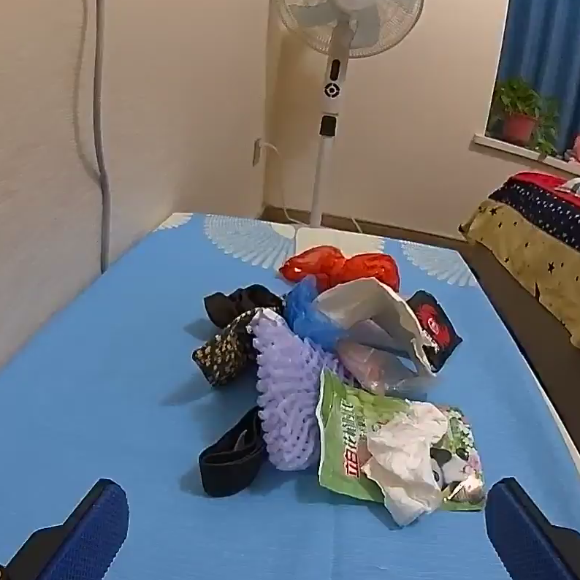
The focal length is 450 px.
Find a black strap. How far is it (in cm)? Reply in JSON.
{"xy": [229, 464], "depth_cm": 25.0}
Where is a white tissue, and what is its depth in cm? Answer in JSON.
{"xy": [399, 464], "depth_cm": 26.3}
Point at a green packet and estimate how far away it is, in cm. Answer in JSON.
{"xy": [350, 414], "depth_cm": 31.6}
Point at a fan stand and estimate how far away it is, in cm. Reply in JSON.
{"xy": [342, 35], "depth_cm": 109.6}
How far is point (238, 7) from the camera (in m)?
0.727
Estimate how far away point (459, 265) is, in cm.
62.4
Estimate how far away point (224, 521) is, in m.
0.244
